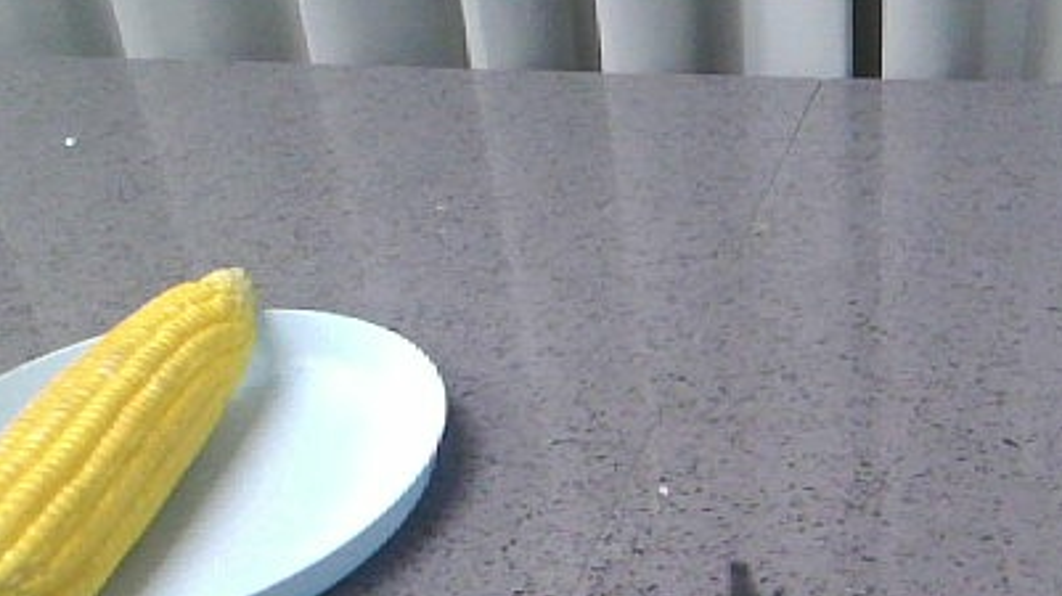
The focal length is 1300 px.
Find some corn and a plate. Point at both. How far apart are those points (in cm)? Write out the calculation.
Corn: at (19, 544), depth: about 35.5 cm
Plate: at (313, 464), depth: about 44.5 cm
Offset across the image: about 5.3 cm
Depth offset = 44.5 - 35.5 = 9.0 cm
Distance = sqrt(offset across the image^2 + depth offset^2) = sqrt(5.3^2 + 9.0^2) = 10.4 cm
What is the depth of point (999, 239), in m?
0.568
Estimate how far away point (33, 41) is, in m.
0.896
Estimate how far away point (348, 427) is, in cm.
46.2
